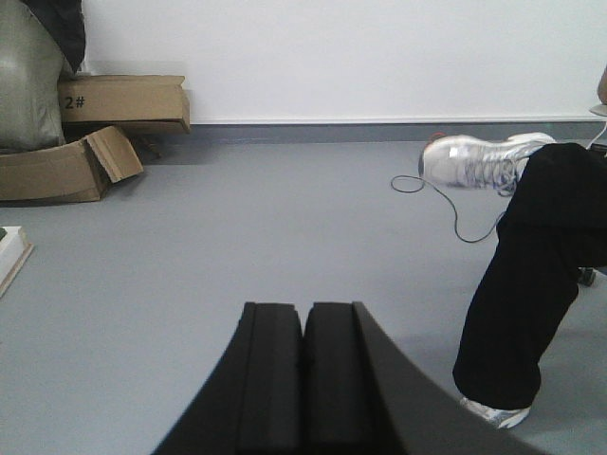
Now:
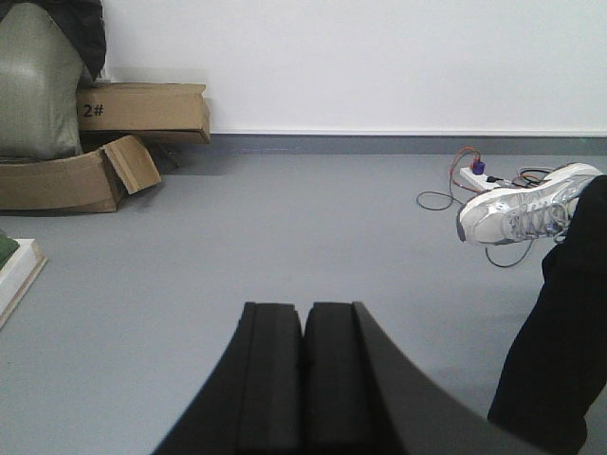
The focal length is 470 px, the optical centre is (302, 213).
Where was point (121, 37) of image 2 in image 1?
[100, 30]
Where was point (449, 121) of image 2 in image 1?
[421, 109]
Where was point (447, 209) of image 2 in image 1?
[419, 191]
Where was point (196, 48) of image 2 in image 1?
[175, 41]
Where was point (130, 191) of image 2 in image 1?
[113, 180]
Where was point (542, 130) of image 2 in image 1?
[510, 116]
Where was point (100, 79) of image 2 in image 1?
[80, 72]
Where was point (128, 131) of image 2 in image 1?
[110, 122]
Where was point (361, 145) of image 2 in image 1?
[338, 133]
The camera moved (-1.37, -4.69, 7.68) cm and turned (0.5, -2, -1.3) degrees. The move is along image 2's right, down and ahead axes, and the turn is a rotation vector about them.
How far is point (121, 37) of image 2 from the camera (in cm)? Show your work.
Same point in image 1: (100, 30)
Lens distortion: small
Corrected for the turn = (100, 30) rotated by (-0.5, 2, 1.3) degrees = (124, 33)
Shift in y = 33 - 37 = -4 px, too small to triangulate
Depth: about 203.4 cm
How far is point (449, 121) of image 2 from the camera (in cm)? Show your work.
Same point in image 1: (421, 109)
Lens distortion: small
Corrected for the turn = (421, 109) rotated by (-0.5, 2, 1.3) degrees = (441, 115)
Shift in x = 441 - 449 = -8 px, too small to triangulate
Depth: about 226.4 cm
